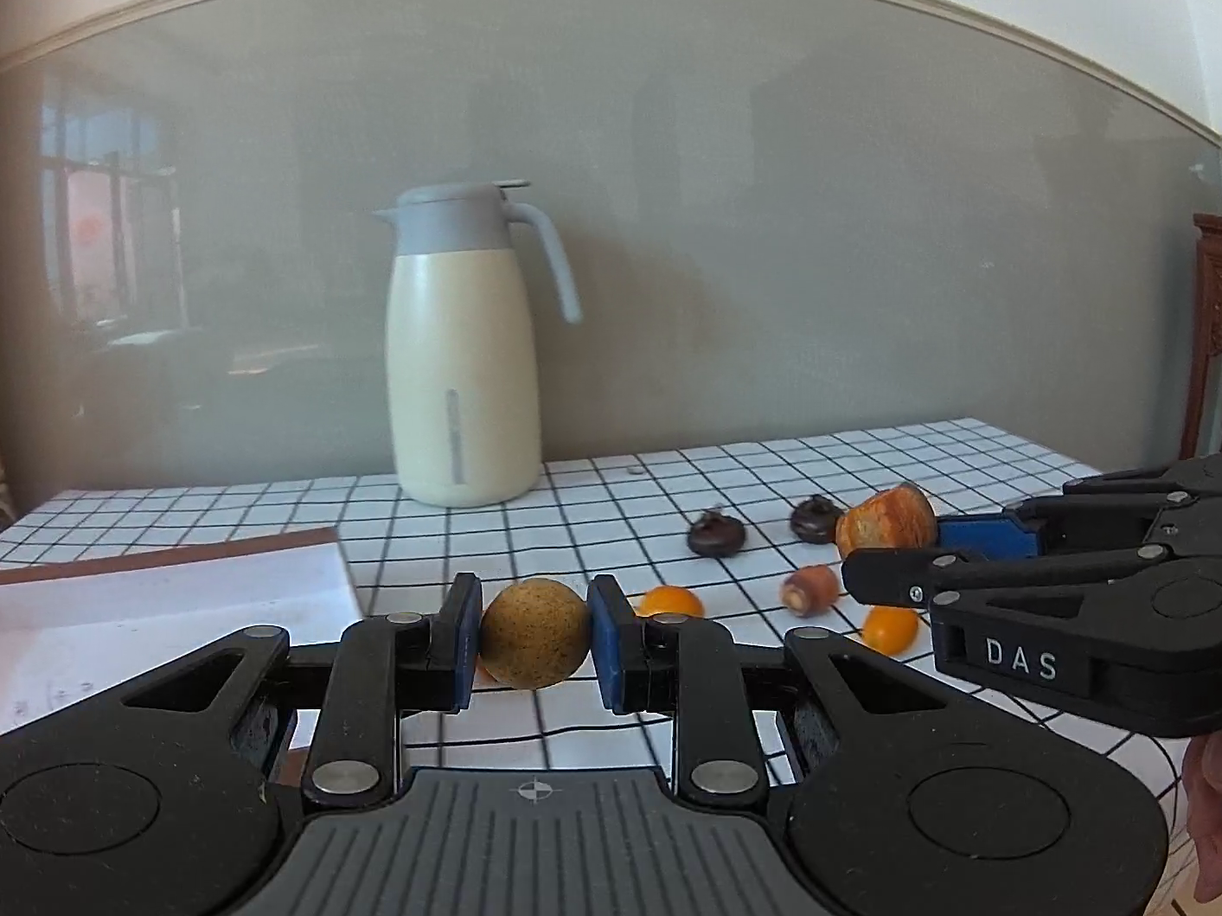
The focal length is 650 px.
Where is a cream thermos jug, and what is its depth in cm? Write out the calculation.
Location: (461, 350)
Edge pixels: (473, 184), (493, 502)
Apparent size = √((493 - 473)² + (502 - 184)²) = 319 px
Actual size ≈ 26.8 cm
Depth = focal length × actual size / apparent size = 650 × 26.8 / 319 = 54.6 cm
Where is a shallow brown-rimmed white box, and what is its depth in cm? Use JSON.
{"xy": [24, 643], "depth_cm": 31.3}
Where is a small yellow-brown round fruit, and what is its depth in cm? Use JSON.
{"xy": [534, 636], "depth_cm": 12.4}
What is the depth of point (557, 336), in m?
0.659
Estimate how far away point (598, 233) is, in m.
0.639
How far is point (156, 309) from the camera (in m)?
0.609
